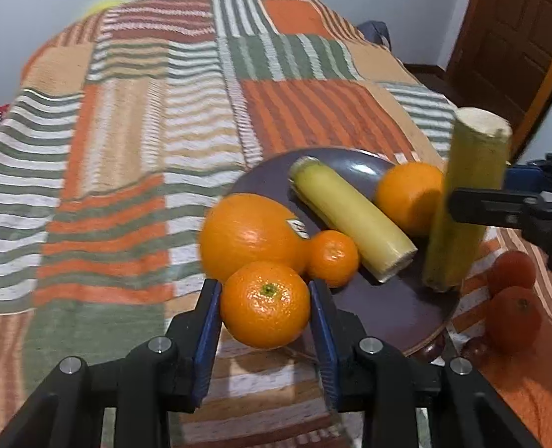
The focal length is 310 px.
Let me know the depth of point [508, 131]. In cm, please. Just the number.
11.9
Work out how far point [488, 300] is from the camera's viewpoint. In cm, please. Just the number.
20.5
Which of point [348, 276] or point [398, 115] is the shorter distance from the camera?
point [348, 276]
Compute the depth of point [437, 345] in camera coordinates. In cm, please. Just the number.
16.9
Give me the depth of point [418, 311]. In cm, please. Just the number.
19.0
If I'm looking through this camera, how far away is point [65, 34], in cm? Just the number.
34.5
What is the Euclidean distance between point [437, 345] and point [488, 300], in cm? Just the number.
8.1
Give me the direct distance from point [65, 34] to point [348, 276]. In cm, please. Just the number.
55.0
